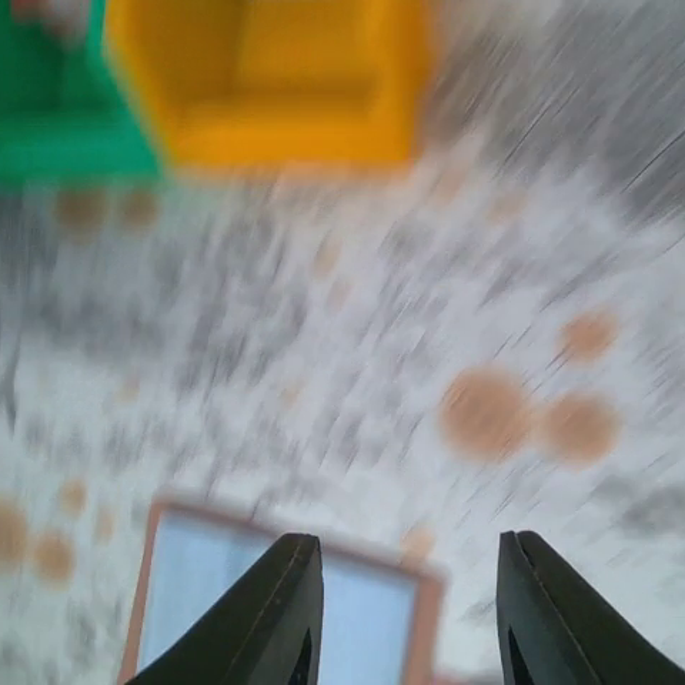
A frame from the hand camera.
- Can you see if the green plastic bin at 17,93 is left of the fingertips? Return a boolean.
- true
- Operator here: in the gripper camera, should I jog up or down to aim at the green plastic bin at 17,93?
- up
